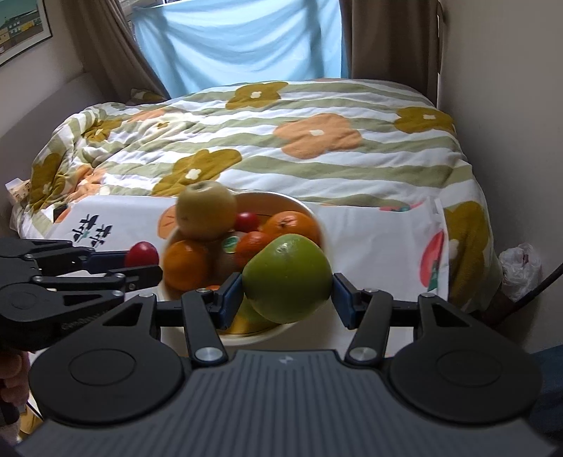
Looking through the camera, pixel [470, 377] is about 0.04 m away.
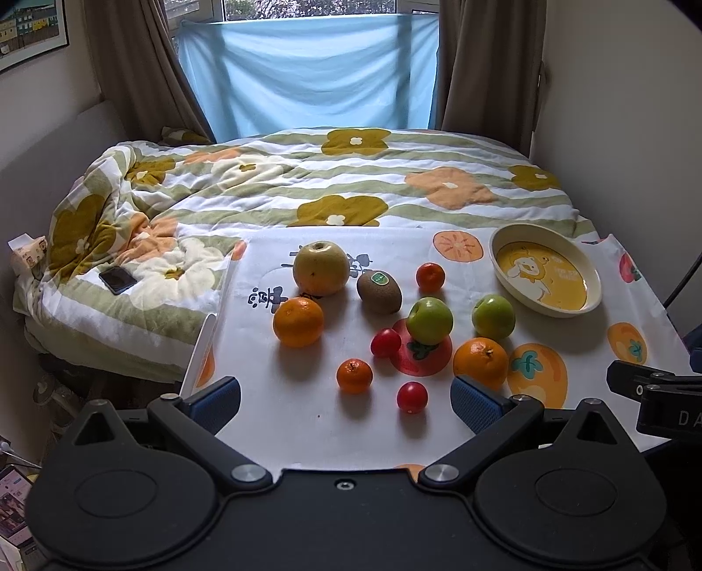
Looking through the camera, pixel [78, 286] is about 0.70 m away.
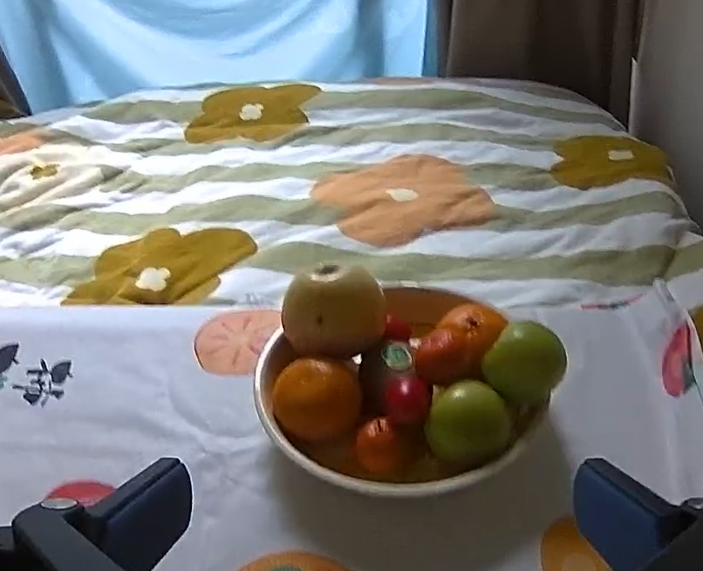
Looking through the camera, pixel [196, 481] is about 0.41 m away.
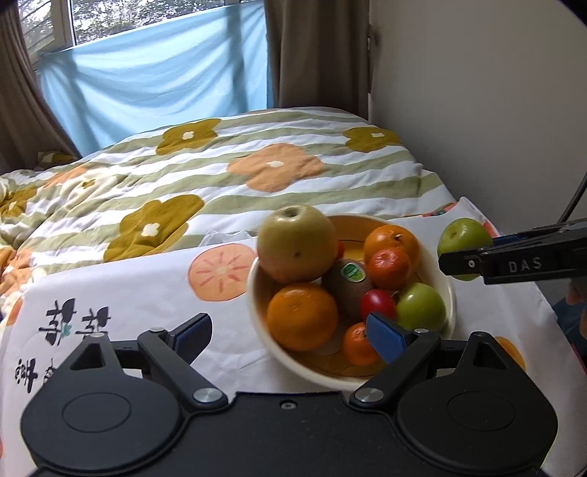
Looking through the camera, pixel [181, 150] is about 0.93 m away.
